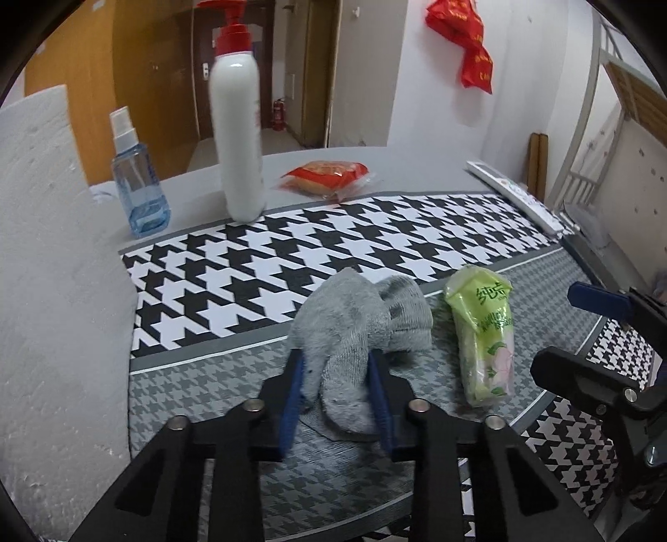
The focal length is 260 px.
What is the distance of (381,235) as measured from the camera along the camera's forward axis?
0.681 feet

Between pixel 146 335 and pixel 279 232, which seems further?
pixel 279 232

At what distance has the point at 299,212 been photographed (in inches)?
8.76

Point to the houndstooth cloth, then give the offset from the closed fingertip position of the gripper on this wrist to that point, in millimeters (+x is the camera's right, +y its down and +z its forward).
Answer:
[250, 271], offset (-59, -47, 41)

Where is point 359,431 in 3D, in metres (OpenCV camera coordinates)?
(0.011, 0.061, 0.099)

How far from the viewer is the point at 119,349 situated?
0.107 m

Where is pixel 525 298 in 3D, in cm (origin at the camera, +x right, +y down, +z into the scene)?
(16.0, 0.7, 17.4)

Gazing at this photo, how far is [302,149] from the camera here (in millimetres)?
2337

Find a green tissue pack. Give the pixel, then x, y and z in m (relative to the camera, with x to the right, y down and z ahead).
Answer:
(484,334), at (0.075, 0.022, 0.113)

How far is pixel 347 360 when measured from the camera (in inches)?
4.13

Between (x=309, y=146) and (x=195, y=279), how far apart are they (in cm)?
266.3

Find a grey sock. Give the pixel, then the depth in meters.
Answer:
(354, 334), 0.111 meters

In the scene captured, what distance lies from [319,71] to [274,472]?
8.888ft

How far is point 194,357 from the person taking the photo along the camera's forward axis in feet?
0.414

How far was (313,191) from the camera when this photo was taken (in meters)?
0.237

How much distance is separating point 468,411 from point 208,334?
154 millimetres

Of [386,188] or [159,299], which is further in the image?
[386,188]

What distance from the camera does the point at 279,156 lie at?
312 mm

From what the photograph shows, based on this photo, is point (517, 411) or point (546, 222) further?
point (546, 222)

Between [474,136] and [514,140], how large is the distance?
482 mm
